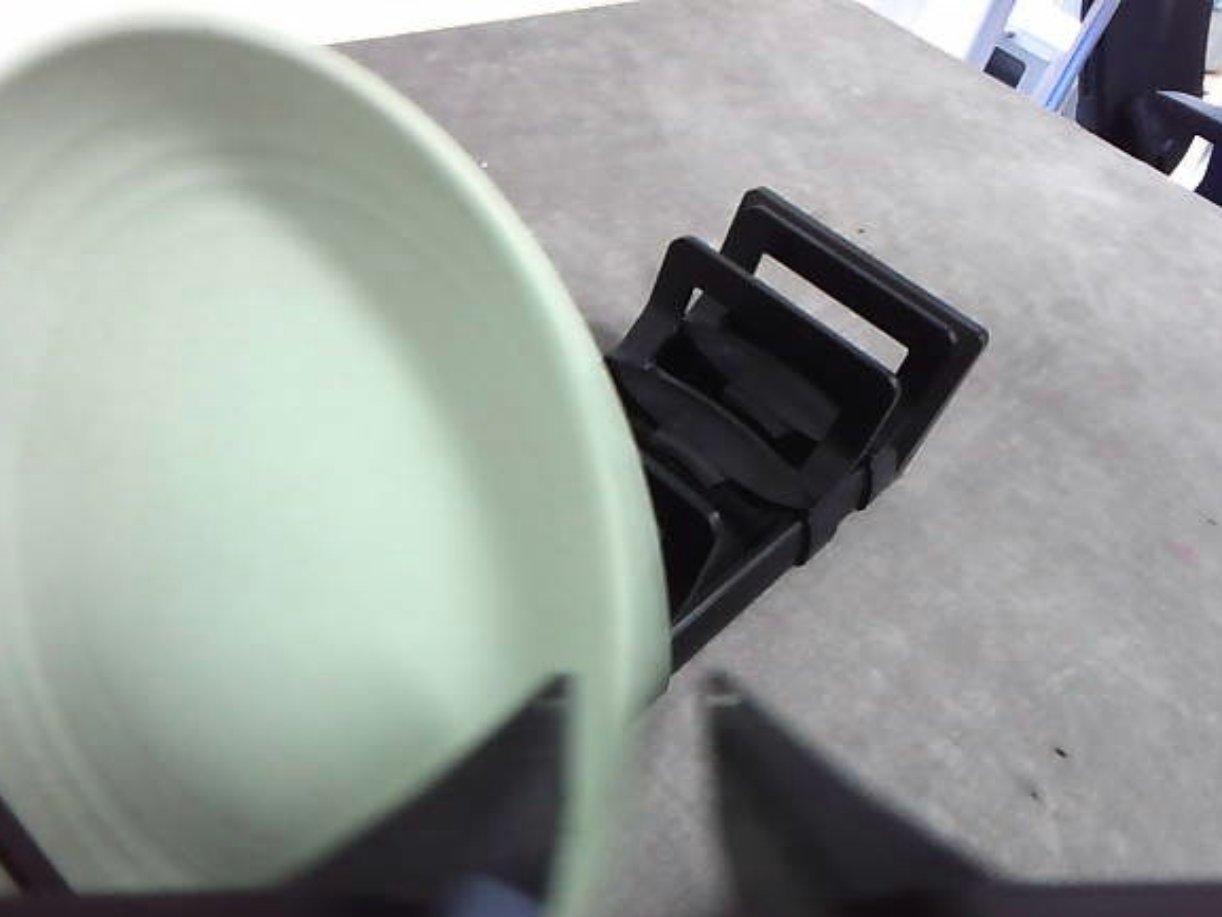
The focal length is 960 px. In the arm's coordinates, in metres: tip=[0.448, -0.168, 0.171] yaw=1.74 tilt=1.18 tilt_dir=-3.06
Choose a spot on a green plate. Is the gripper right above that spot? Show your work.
Green plate: at (299, 492)
Where the gripper would land: (638, 704)
Error right in the image ≈ -0.061 m
Error up in the image ≈ 0.061 m
Image right, in the arm's axes = (cos(yaw), sin(yaw)) = (cos(1.74), sin(1.74)) = (-0.168, 0.986)
Image up, in the arm's axes = (-sin(yaw), cos(yaw)) = (-0.986, -0.168)
Move = error right * image right + error up * image up = -0.061 * (-0.168, 0.986) + 0.061 * (-0.986, -0.168) = (-0.050, -0.070) m
Goal = tip + move = (0.448, -0.168) + (-0.050, -0.070) = (0.398, -0.238) m
Length of the move = sqrt((-0.050)^2 + (-0.070)^2) = 0.086 m
Lined up (within 0.02 m)? 0.086 >= 0.02, so no
